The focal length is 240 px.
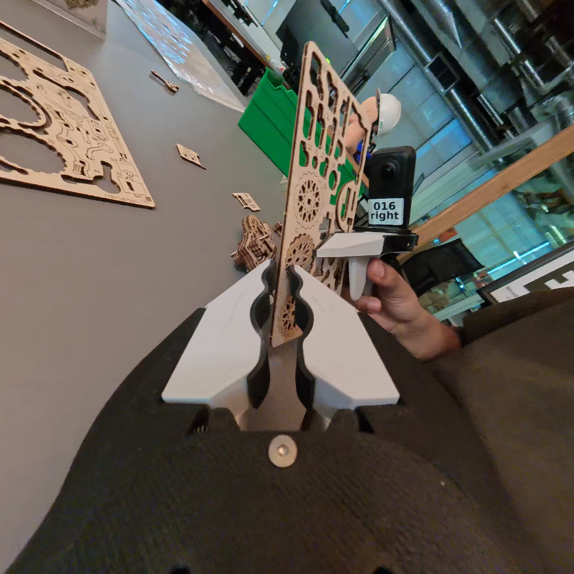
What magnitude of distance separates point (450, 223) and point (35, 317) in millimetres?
2981

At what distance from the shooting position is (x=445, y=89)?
189.64 inches

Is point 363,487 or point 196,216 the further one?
point 196,216

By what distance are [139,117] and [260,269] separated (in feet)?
0.82

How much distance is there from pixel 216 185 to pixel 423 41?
6.98 m

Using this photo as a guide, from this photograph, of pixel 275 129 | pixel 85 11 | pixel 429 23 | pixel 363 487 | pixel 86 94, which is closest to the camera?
pixel 363 487

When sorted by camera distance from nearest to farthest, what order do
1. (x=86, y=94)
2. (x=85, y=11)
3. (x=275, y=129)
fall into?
(x=86, y=94) < (x=85, y=11) < (x=275, y=129)

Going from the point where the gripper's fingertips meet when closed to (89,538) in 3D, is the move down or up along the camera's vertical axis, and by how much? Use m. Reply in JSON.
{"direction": "down", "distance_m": 0.055}

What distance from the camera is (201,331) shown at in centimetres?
8.5

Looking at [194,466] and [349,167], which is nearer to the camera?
[194,466]

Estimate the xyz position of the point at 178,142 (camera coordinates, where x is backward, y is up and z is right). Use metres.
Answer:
(-0.276, 0.165, -0.124)

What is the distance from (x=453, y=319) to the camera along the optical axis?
11.850ft

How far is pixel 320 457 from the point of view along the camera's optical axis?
4.9cm

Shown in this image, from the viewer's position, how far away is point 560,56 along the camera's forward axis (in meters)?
2.68

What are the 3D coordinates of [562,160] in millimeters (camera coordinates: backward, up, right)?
(-2932, 1538, 3358)

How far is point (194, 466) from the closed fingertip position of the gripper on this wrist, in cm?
11.8

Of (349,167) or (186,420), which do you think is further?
(349,167)

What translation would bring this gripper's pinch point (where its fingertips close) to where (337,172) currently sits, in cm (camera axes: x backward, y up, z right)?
(-1.8, 6.7, 3.6)

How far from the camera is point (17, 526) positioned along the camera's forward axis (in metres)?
0.08

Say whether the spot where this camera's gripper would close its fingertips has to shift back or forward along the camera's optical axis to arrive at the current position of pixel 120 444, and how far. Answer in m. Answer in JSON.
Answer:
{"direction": "back", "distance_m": 0.098}

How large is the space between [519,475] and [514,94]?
5.67 metres

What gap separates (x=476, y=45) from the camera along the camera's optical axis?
363.9 centimetres

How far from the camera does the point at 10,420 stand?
0.09 meters

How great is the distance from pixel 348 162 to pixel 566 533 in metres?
0.53

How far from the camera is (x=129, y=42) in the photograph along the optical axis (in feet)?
1.07

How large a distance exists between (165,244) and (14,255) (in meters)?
0.08

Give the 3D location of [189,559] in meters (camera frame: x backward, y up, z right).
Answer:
(-0.038, -0.043, -0.015)
